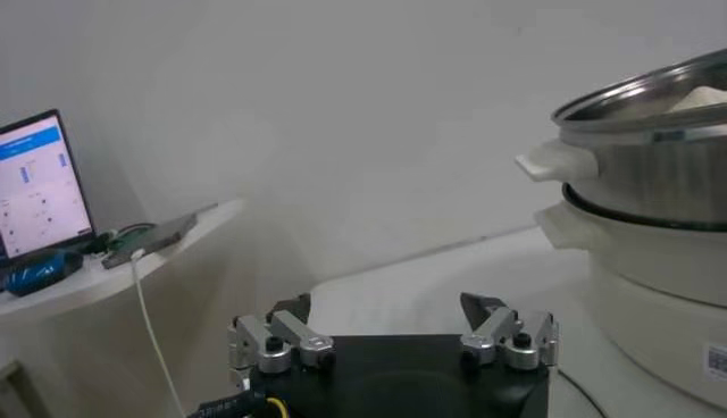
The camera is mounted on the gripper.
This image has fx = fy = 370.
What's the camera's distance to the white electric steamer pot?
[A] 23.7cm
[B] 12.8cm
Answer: A
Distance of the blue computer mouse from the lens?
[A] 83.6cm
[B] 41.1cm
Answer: B
